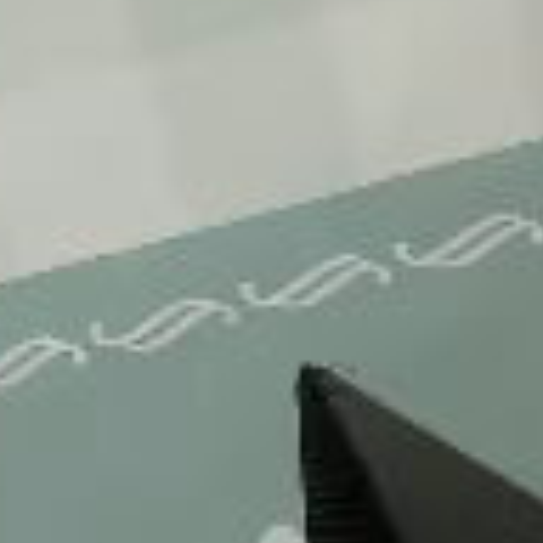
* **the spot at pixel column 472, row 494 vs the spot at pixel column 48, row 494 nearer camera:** the spot at pixel column 472, row 494
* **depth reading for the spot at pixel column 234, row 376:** 31 centimetres
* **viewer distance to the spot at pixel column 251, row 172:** 30 centimetres
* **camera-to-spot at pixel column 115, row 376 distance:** 31 centimetres
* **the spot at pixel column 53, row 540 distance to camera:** 32 centimetres
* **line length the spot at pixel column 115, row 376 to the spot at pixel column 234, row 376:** 3 centimetres
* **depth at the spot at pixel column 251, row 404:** 31 centimetres
